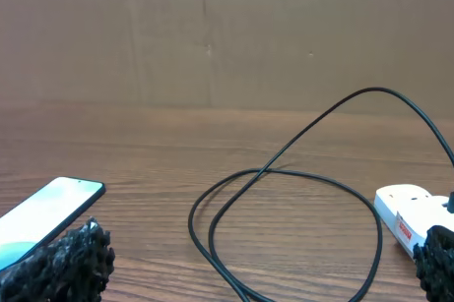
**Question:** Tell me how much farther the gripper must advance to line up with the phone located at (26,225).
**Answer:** Approximately 18.9 cm.

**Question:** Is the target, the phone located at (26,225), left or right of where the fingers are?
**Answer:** Hmm, left.

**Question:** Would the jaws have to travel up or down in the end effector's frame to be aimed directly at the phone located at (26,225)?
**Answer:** Move the gripper down.

